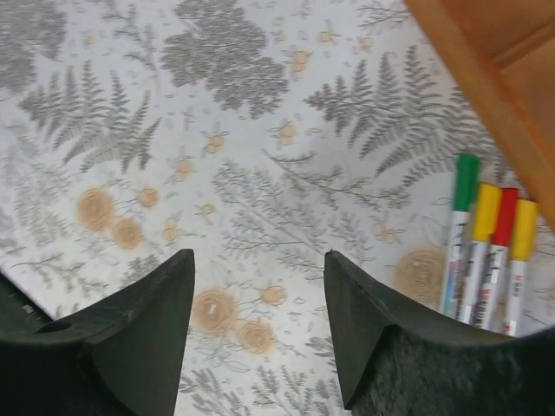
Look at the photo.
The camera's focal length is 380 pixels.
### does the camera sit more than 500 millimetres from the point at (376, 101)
No

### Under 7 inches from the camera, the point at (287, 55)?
No

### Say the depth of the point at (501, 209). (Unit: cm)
About 26.6 centimetres

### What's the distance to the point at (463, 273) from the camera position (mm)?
About 278 millimetres

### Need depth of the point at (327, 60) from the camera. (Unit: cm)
About 30.1 centimetres

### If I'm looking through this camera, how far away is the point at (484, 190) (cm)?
About 26.9 centimetres

